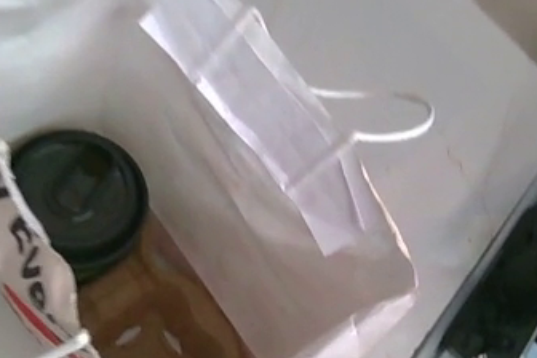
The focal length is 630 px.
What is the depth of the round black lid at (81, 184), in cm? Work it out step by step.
Real size ≈ 8.4 cm
Edge pixels: (50, 133), (124, 254)
Size in the image = sqrt((124 - 50)^2 + (254 - 133)^2) = 142 px
Depth = focal length * real size / size in the image = 630 * 8.4 / 142 = 37.3 cm
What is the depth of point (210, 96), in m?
0.314
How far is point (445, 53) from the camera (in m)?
0.684
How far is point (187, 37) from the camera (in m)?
0.306
